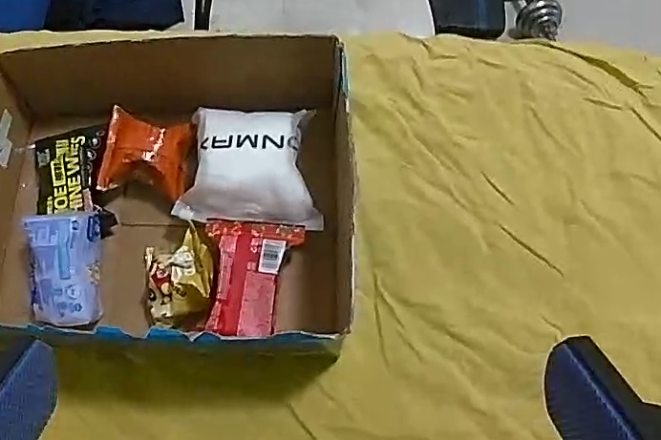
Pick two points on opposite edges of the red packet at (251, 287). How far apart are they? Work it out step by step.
Real span ≈ 9.3 cm
Edges: (248, 337), (256, 224)
Apparent span = √((256 − 248)² + (337 − 224)²) = 113 px
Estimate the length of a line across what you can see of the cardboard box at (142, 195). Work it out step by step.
Real span ≈ 26.8 cm
Edges: (138, 341), (148, 36)
Apparent span = √((148 − 138)² + (341 − 36)²) = 305 px
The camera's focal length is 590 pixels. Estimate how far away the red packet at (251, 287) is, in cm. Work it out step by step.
Distance = focal length × real span ÷ apparent span = 590 × 9.3 ÷ 113 = 48.6 cm
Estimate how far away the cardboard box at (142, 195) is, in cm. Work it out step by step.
Distance = focal length × real span ÷ apparent span = 590 × 26.8 ÷ 305 = 51.8 cm
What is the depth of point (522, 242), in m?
0.515
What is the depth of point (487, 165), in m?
0.554
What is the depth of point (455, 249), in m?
0.517
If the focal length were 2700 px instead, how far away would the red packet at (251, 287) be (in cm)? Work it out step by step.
Distance = focal length × real span ÷ apparent span = 2700 × 9.3 ÷ 113 = 222.2 cm
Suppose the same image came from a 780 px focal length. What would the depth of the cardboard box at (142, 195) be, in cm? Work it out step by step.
Distance = focal length × real span ÷ apparent span = 780 × 26.8 ÷ 305 = 68.5 cm
